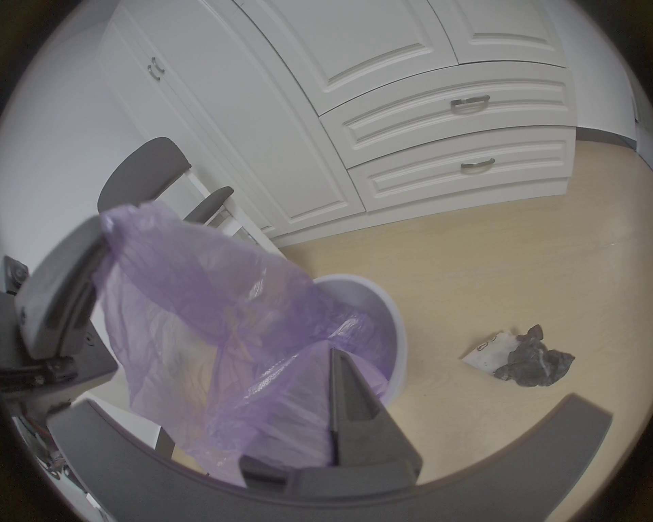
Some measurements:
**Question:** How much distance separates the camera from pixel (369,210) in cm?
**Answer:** 63.4 cm

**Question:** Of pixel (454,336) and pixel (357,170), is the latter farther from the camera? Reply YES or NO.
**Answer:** YES

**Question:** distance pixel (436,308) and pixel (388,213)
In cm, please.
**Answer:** 38.9 cm

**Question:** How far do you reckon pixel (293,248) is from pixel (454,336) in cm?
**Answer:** 78.0 cm

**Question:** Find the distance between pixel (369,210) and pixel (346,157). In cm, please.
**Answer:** 21.4 cm

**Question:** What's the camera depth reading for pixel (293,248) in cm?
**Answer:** 90.9 cm

